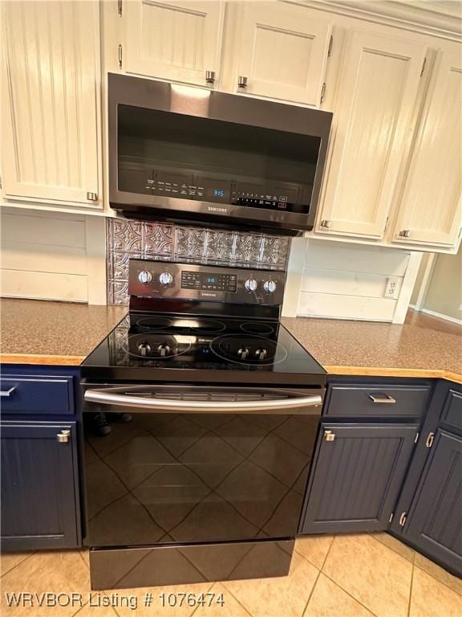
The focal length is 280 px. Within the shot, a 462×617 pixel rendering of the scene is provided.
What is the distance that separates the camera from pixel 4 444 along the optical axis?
98 cm

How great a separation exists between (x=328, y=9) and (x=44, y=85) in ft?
3.67

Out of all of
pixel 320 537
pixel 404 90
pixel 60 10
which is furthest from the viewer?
pixel 320 537

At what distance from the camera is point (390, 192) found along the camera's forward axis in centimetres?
128

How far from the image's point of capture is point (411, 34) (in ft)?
3.73

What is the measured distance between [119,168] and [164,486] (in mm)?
1175

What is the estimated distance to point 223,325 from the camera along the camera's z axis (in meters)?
1.37

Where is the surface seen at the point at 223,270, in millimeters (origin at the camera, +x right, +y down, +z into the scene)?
(-39, -195, 1423)

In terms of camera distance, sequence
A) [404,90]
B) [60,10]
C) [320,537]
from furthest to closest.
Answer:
[320,537] > [404,90] > [60,10]

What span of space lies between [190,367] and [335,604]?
1.17 meters

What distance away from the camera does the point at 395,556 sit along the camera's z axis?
52.2 inches

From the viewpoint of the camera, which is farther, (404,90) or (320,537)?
(320,537)

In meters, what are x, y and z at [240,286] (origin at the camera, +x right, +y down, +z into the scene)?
(0.05, -0.11, 1.44)

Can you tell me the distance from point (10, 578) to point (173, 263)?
1.45 m

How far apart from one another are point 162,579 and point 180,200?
150 centimetres

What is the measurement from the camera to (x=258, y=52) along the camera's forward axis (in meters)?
1.06

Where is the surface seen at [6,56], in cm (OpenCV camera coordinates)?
(-80, -90, 99)

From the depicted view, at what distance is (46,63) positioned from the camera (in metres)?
1.02

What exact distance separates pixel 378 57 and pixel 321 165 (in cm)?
51

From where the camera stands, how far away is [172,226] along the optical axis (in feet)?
4.72

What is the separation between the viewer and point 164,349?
1.04m

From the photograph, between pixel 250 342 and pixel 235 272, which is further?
pixel 235 272

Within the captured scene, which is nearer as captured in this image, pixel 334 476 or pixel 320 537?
pixel 334 476
